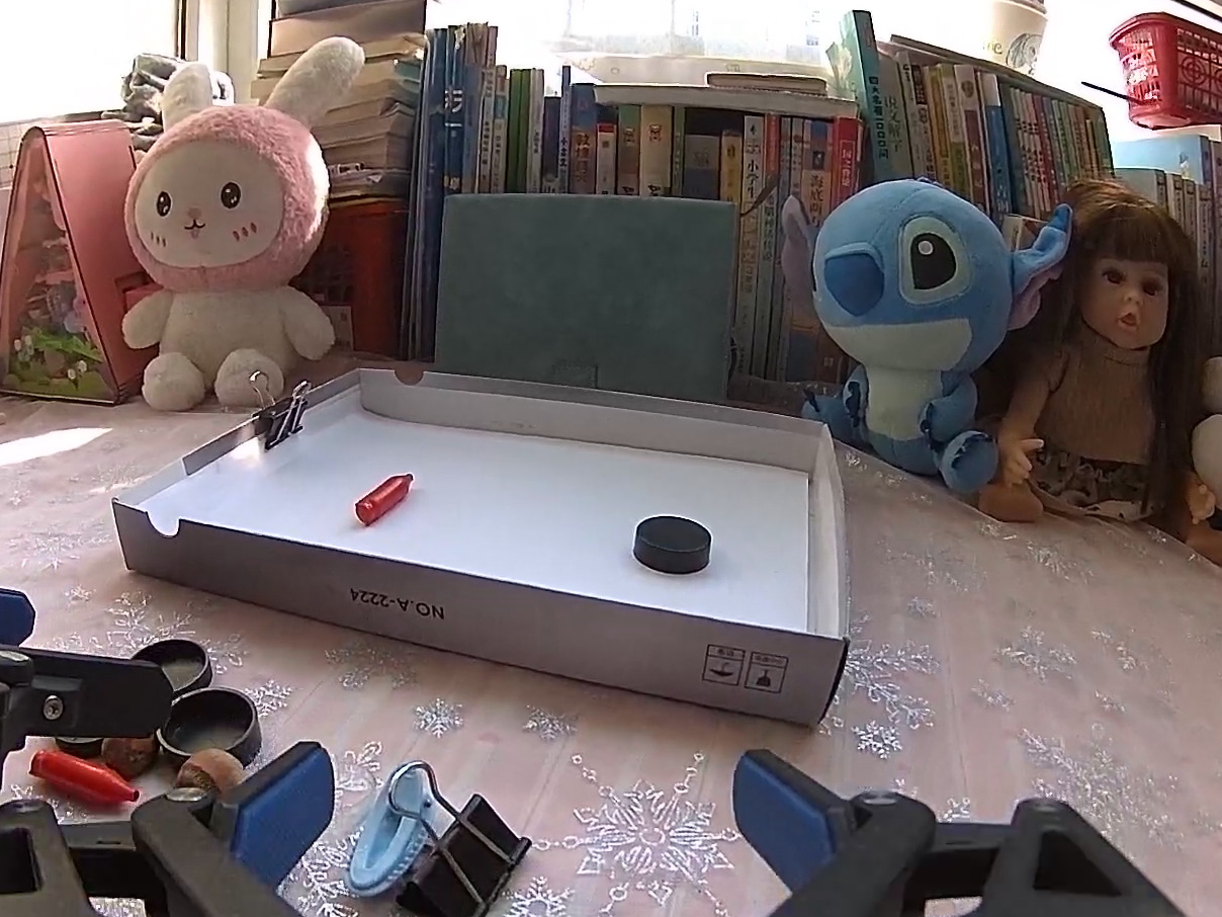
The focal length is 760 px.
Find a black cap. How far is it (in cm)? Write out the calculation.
Pixel: (676, 547)
Edge pixels: (633, 545), (710, 545)
Size in pixels = 710 − 633 = 77 px
Actual size ≈ 3.3 cm
Distance = focal length × actual size / size in pixels = 760 × 3.3 / 77 = 32.6 cm
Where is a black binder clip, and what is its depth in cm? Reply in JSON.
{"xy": [456, 881], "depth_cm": 17.3}
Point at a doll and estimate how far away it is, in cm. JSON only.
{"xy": [1103, 414], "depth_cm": 38.1}
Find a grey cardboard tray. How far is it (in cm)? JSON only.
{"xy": [186, 528], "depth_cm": 28.2}
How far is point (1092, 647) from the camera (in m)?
0.275
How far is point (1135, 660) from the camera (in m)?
0.266
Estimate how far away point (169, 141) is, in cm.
43.8
